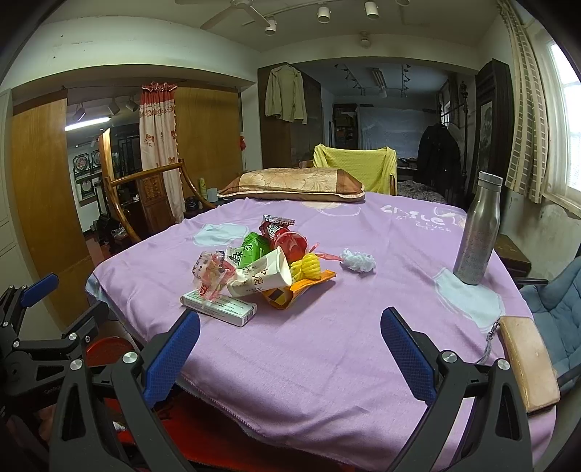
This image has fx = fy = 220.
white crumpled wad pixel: (x=358, y=259)
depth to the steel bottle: 29.7 cm.
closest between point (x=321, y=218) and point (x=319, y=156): Point (x=321, y=218).
